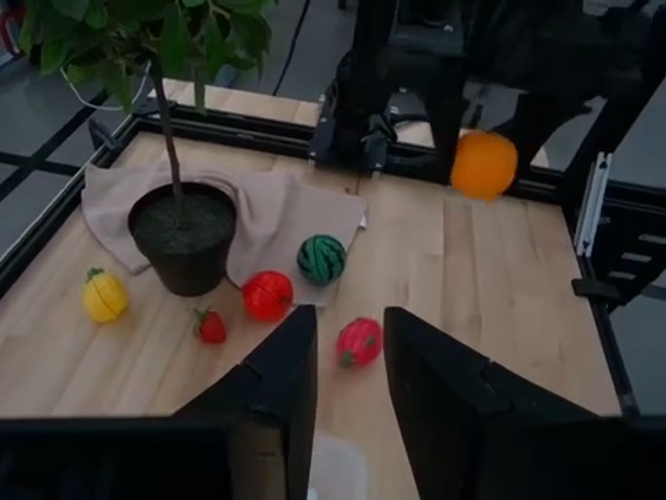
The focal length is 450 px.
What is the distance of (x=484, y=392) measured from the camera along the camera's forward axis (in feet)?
0.21

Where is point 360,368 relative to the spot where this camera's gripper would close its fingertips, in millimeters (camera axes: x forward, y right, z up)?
(399, 25, -114)

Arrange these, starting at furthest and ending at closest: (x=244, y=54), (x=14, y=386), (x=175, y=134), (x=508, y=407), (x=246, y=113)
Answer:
(x=246, y=113), (x=175, y=134), (x=14, y=386), (x=244, y=54), (x=508, y=407)

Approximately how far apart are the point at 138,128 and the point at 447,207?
0.54m

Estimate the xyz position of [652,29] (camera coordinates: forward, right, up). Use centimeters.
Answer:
(55.4, 38.2, 26.3)

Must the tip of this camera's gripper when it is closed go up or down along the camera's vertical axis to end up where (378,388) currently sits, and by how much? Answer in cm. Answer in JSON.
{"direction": "down", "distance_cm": 13.2}

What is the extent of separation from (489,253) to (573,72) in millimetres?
402

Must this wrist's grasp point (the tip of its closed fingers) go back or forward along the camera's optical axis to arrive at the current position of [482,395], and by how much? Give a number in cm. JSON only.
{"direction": "back", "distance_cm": 4.5}

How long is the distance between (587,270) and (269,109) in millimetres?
593

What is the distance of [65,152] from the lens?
1986 mm

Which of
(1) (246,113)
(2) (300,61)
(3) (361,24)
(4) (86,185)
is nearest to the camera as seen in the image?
(3) (361,24)

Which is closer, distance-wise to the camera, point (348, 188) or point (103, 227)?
point (103, 227)

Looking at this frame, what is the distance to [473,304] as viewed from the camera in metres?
0.59

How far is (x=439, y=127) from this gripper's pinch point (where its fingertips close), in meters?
0.27

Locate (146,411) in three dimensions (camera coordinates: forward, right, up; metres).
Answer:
(0.444, -0.190, -0.164)

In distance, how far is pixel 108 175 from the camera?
655 millimetres

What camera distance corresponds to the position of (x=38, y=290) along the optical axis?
0.52 meters

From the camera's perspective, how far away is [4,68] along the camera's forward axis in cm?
235.6

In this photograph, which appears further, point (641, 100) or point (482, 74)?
point (641, 100)

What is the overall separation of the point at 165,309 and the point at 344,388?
0.23 meters

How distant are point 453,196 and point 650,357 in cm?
135.7

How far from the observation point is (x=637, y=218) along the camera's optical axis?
744 mm

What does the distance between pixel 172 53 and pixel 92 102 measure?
7.768 feet

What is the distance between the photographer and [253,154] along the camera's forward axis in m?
0.75

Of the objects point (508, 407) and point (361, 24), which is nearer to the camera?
point (508, 407)

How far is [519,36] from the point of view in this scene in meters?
0.29

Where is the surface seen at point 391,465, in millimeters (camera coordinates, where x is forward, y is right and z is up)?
(441, 57, -212)
